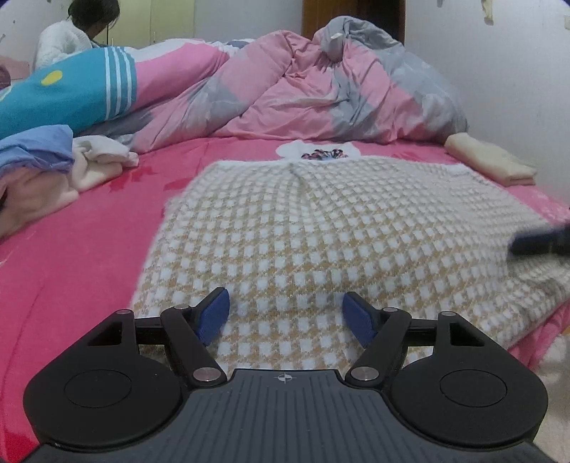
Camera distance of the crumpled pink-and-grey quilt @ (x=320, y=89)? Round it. 64 cm.
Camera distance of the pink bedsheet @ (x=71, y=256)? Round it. 21 cm.
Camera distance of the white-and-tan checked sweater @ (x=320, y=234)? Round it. 19 cm.
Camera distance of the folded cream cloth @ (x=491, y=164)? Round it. 50 cm.
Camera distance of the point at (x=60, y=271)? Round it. 19 cm.
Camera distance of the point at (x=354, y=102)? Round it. 60 cm.
